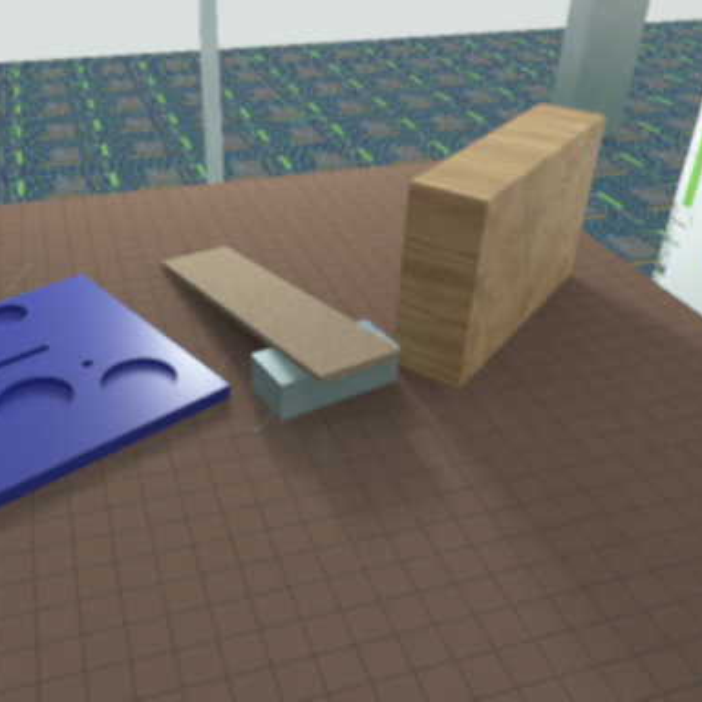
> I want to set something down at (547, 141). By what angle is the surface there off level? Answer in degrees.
1°
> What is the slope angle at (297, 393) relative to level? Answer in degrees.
90°
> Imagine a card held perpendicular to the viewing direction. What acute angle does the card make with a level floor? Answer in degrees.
57°
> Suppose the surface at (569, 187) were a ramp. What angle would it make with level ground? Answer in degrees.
90°
